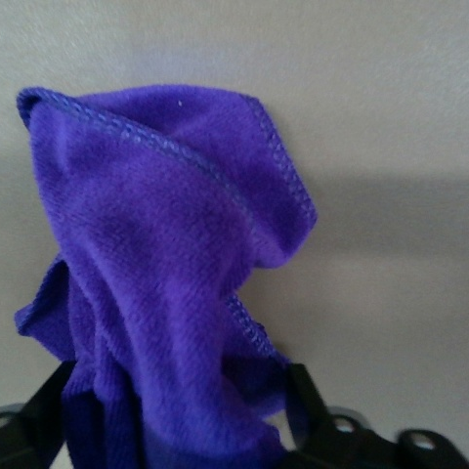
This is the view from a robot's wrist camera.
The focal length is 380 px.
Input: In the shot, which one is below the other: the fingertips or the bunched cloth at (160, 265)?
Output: The fingertips
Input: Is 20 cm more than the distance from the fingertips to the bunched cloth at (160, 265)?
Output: Yes
